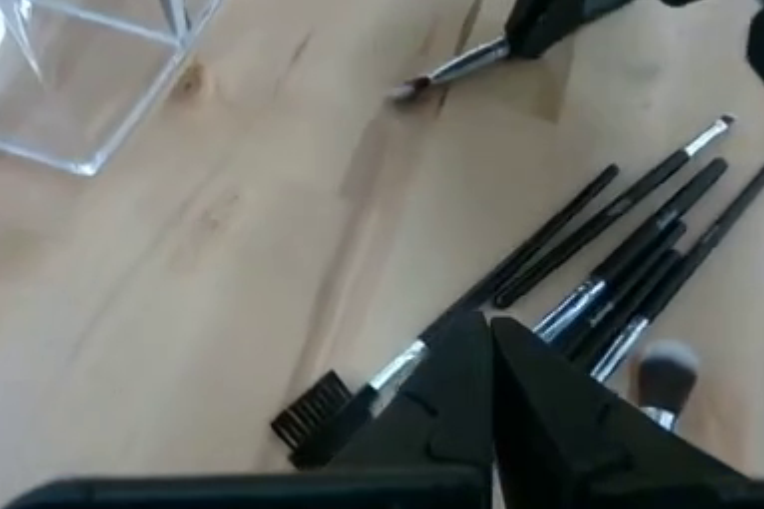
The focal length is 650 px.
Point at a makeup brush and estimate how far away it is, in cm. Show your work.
Position in the image: (667, 362)
Edges: (637, 369), (690, 393)
Span in pixels = √((690 - 637)² + (393 - 369)²) = 58 px
Actual span ≈ 1.8 cm
Distance = focal length · actual span / span in pixels = 650 · 1.8 / 58 = 20.2 cm
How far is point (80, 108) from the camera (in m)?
0.206
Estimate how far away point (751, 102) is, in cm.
27.9
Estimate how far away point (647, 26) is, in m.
0.285
